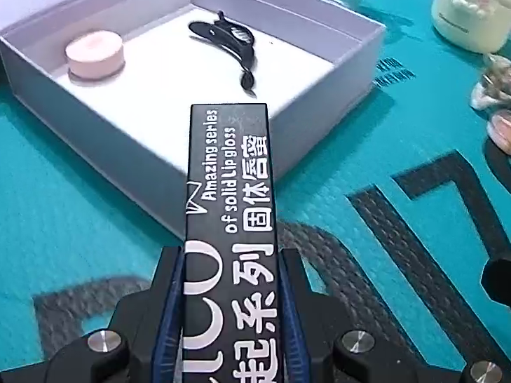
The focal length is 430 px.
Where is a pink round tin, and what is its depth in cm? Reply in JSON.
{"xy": [95, 52], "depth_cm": 34.0}
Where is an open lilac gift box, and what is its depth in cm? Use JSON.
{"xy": [319, 88], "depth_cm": 26.4}
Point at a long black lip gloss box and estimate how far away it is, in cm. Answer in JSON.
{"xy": [232, 235], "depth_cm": 11.3}
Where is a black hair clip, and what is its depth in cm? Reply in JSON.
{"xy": [228, 38], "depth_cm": 37.4}
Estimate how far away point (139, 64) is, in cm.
36.4
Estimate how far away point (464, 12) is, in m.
0.375
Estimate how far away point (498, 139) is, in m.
0.299
